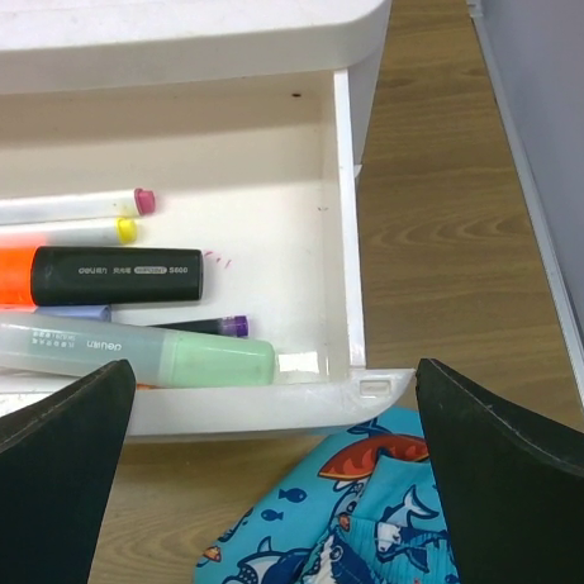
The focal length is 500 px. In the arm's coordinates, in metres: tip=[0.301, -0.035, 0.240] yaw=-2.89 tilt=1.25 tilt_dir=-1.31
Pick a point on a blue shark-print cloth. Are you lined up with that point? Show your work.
Blue shark-print cloth: pixel (349, 532)
Going straight down, the gripper lands at: (273, 377)
Offset right in the image ≈ 0.039 m
Offset up in the image ≈ -0.056 m
Image right, in the arm's axes = (cos(yaw), sin(yaw)) = (cos(-2.89), sin(-2.89)) = (-0.969, -0.249)
Image up, in the arm's axes = (-sin(yaw), cos(yaw)) = (0.249, -0.969)
Move = offset right × image right + offset up × image up = 0.039 × (-0.969, -0.249) + (-0.056) × (0.249, -0.969) = (-0.052, 0.045) m
Goal = tip + move = (0.301, -0.035) + (-0.052, 0.045) = (0.249, 0.010) m
Distance to move = √((-0.052)² + 0.045²) = 0.069 m
Lined up (within 0.02 m)? 0.069 ≥ 0.02, so no
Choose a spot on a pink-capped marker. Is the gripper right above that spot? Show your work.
Pink-capped marker: pixel (118, 203)
Going straight down, the gripper lands at: (273, 377)
Offset right in the image ≈ -0.076 m
Offset up in the image ≈ 0.096 m
Image right, in the arm's axes = (cos(yaw), sin(yaw)) = (cos(-2.89), sin(-2.89)) = (-0.969, -0.249)
Image up, in the arm's axes = (-sin(yaw), cos(yaw)) = (0.249, -0.969)
Move = offset right × image right + offset up × image up = -0.076 × (-0.969, -0.249) + 0.096 × (0.249, -0.969) = (0.098, -0.074) m
Goal = tip + move = (0.301, -0.035) + (0.098, -0.074) = (0.399, -0.109) m
Distance to move = √(0.098² + (-0.074)²) = 0.123 m
Lined up (within 0.02 m)? 0.123 ≥ 0.02, so no
